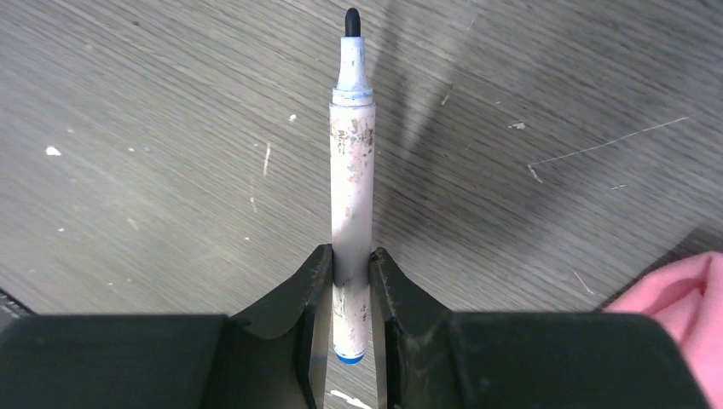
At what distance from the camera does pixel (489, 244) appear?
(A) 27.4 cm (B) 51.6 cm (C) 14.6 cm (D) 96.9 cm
(C)
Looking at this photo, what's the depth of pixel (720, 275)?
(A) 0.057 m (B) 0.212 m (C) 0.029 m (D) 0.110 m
(D)
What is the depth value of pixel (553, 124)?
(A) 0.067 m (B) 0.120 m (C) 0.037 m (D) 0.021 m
(B)
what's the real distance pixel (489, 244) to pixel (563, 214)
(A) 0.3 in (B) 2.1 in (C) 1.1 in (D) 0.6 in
(C)
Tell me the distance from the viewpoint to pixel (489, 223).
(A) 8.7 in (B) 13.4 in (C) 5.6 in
(C)
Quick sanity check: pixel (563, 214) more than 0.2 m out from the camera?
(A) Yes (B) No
(B)
